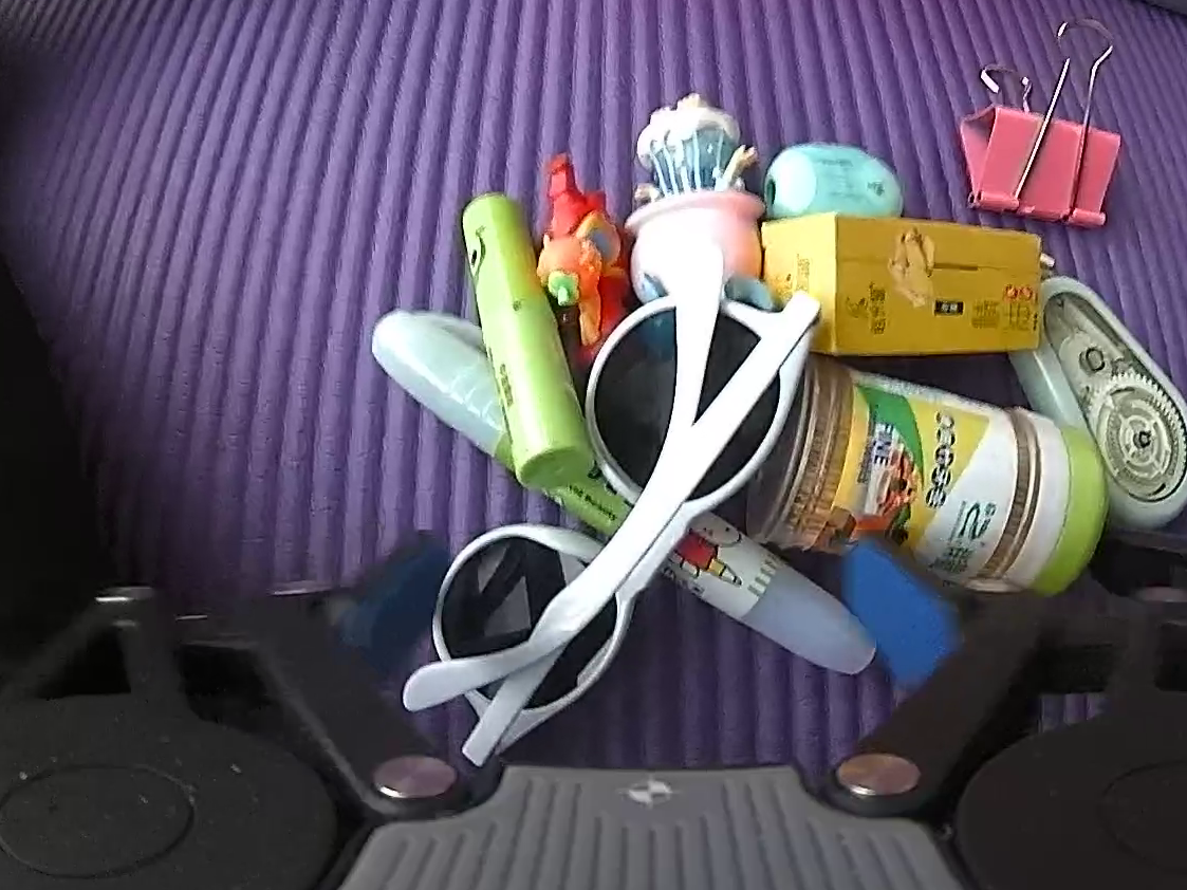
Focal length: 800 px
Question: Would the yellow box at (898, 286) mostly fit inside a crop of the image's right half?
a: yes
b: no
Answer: a

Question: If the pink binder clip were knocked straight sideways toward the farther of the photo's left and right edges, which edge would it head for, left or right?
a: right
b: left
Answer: b

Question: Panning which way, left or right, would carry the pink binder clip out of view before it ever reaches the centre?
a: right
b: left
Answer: b

